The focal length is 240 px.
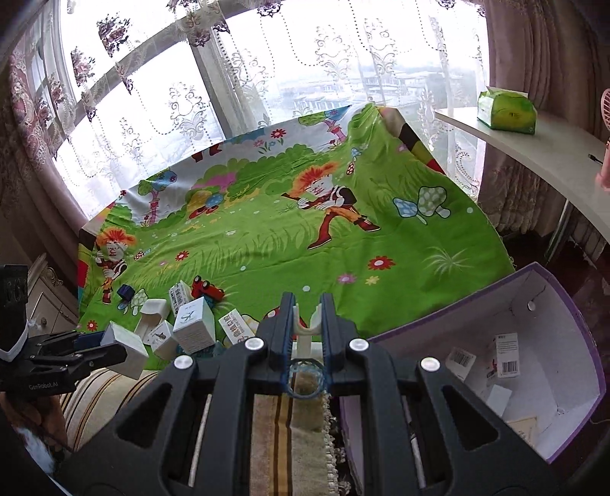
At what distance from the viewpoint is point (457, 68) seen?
48.5 cm

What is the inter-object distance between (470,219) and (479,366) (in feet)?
0.688

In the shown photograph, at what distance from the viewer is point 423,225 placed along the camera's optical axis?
12.24 inches

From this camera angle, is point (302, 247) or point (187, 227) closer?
point (302, 247)

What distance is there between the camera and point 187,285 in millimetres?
365

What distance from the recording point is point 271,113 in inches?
25.43

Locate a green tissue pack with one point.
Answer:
[507,111]

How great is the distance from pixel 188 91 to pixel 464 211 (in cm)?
79.1

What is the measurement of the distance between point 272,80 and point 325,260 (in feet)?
1.878

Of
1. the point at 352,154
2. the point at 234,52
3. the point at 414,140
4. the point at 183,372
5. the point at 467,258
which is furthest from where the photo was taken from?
the point at 234,52

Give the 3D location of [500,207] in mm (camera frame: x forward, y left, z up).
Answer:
(772, -847, 130)

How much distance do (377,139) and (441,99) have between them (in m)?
0.394

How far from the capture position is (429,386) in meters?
0.052

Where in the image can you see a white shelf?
[534,149]

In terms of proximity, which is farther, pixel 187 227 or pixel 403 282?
pixel 187 227

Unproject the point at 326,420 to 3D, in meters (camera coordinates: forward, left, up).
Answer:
(0.155, -0.016, -0.156)

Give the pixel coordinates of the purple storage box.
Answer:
(552, 305)

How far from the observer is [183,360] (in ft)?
0.204

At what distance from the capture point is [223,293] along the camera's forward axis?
1.103 feet

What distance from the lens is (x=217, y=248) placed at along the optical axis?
0.443 m
